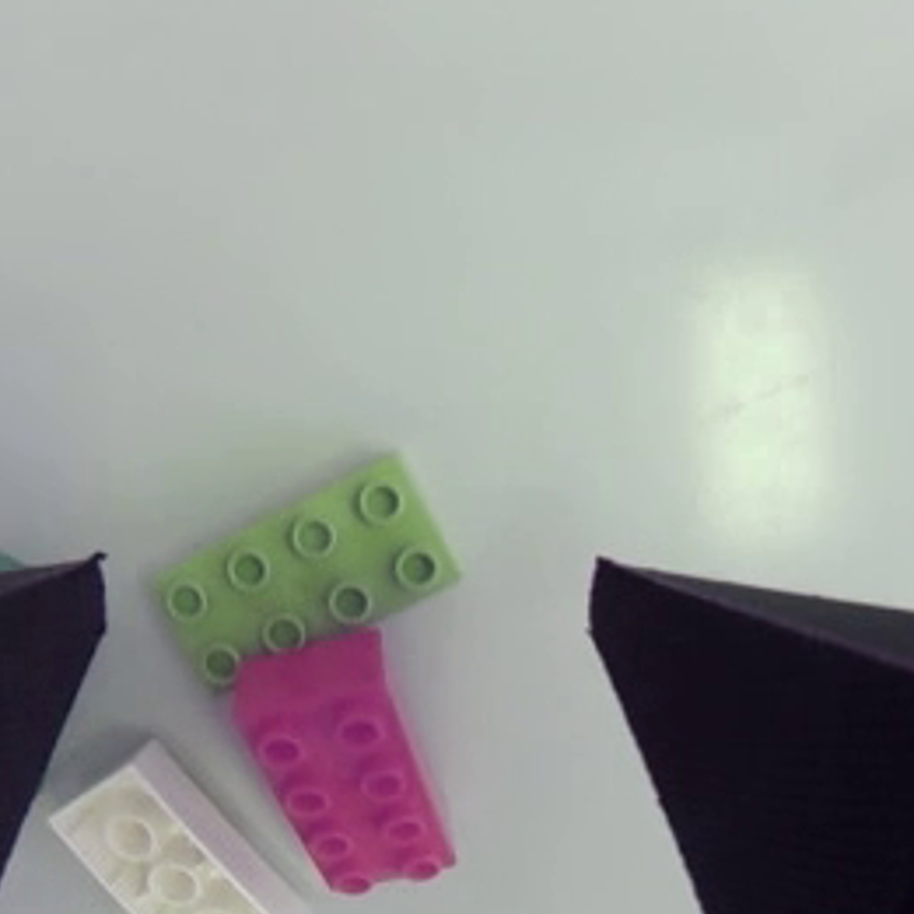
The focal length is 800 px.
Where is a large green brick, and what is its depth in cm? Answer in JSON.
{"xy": [344, 555], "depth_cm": 16.9}
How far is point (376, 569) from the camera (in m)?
0.168
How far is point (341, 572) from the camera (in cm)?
16.9
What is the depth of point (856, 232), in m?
0.181
